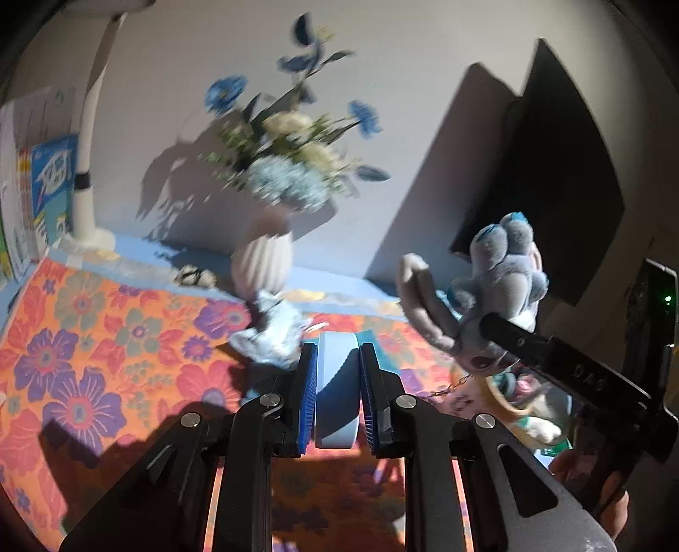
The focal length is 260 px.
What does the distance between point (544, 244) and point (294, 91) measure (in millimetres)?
676

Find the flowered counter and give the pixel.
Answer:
(105,340)

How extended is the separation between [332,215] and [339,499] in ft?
1.479

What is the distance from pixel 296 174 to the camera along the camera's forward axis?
0.289 meters

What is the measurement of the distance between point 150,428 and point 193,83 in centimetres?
47.2

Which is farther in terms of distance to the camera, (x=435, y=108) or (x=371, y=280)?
(x=371, y=280)

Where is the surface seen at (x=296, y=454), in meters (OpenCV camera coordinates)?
(-0.012, 0.049, 0.064)

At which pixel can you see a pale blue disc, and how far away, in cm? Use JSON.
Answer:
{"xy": [337, 391], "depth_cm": 10.6}

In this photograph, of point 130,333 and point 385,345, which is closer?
point 130,333

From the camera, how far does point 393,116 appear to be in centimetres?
38.6

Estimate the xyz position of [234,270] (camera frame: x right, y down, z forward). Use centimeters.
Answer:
(-15.1, -2.0, 36.3)

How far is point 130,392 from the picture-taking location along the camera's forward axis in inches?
7.64

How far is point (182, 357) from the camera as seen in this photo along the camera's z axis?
26.1 cm

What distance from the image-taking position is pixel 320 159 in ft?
0.977

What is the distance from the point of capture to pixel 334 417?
0.336 feet

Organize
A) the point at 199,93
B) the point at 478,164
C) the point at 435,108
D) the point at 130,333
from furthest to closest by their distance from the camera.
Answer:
the point at 478,164 → the point at 435,108 → the point at 199,93 → the point at 130,333

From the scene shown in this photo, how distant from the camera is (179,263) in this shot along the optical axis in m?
0.399

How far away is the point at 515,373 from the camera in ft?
0.819

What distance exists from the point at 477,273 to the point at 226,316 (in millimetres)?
314
